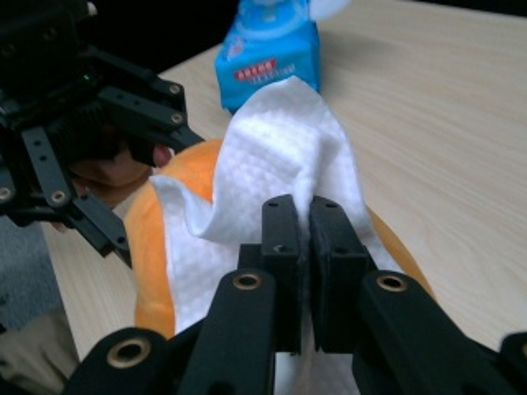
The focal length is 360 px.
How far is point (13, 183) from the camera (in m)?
0.156
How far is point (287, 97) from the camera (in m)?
0.139
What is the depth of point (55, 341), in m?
0.356
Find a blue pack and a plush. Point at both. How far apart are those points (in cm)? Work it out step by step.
Blue pack: pixel (269, 51), depth ≈ 37.9 cm
Plush: pixel (190, 168), depth ≈ 13.4 cm
Offset in the image plane ≈ 14.7 cm
Depth offset = 37.9 - 13.4 = 24.5 cm
Straight-line distance = √(offset in the image plane² + depth offset²) = √(14.7² + 24.5²) = 28.6 cm
